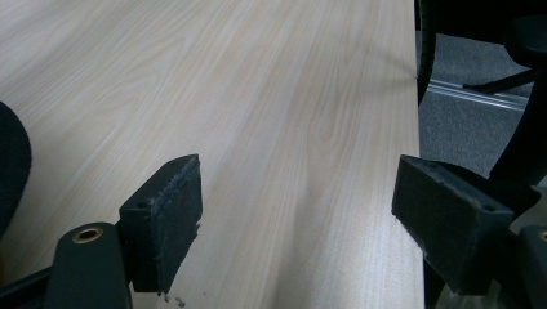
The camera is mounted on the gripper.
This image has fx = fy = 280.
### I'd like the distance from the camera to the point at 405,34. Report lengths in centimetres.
approximately 31.1 centimetres

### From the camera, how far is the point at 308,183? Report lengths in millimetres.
approximately 192 millimetres

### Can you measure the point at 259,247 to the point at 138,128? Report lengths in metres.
approximately 0.133 metres

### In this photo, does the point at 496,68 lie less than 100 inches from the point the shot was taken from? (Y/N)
Y

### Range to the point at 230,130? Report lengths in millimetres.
approximately 218 millimetres

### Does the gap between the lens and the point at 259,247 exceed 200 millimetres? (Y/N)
N

